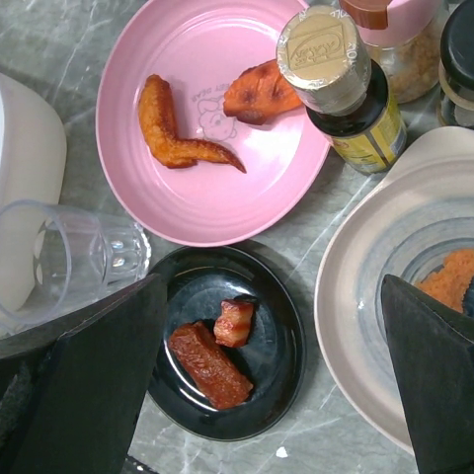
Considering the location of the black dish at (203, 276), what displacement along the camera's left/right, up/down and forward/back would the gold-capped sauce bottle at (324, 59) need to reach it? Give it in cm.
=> Left 8 centimetres, down 9 centimetres and forward 18 centimetres
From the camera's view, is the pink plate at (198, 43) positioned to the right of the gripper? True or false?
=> False
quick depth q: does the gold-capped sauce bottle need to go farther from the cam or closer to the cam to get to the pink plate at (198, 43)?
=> Farther
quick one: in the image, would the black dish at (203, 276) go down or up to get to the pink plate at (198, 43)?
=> Up
